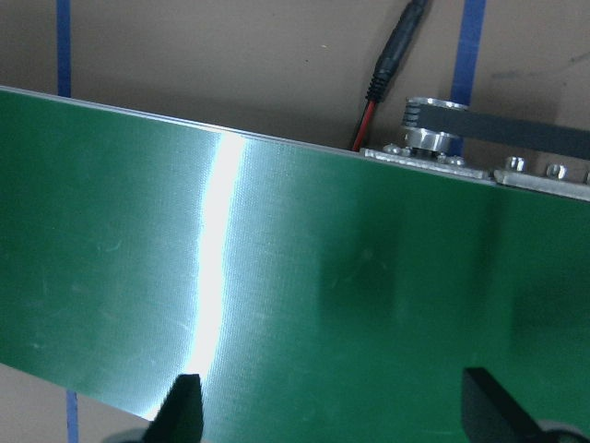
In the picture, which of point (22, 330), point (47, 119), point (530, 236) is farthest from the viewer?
point (22, 330)

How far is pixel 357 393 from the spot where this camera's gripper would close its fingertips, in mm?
37

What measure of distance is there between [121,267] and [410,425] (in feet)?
0.501

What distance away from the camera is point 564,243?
0.157 meters

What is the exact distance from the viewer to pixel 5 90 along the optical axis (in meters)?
0.208

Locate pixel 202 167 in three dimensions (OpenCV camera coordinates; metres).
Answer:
(-0.044, -0.023, 0.189)

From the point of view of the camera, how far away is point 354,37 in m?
0.229

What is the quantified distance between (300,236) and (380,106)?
0.095m

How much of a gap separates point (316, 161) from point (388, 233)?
4.1cm

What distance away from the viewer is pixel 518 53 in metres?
0.212

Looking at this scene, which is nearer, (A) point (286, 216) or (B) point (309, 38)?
(A) point (286, 216)

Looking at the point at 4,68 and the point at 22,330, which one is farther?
the point at 4,68

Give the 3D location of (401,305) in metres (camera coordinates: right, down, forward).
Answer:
(0.042, 0.036, 0.177)

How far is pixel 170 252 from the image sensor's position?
20.0cm

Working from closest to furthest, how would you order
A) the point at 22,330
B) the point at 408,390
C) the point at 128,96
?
the point at 408,390, the point at 22,330, the point at 128,96

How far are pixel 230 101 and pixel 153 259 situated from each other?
105 millimetres

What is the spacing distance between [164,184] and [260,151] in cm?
4.9

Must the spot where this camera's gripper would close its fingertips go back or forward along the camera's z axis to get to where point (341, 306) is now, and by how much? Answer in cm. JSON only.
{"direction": "forward", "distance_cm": 2.4}

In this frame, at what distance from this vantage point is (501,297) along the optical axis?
167 millimetres

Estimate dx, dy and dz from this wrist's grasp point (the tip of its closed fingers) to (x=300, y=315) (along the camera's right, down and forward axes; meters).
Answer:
(-0.011, -0.017, 0.030)

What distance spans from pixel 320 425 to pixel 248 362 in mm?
44

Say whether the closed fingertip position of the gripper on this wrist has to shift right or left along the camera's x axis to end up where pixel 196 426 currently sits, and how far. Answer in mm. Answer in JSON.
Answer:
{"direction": "left", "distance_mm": 44}

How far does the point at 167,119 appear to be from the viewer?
19.1cm

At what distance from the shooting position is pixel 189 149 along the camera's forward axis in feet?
0.620

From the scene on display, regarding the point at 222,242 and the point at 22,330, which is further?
the point at 22,330

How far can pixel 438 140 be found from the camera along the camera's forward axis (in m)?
0.188

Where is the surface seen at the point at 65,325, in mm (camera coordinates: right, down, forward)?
(-123, 56, 223)
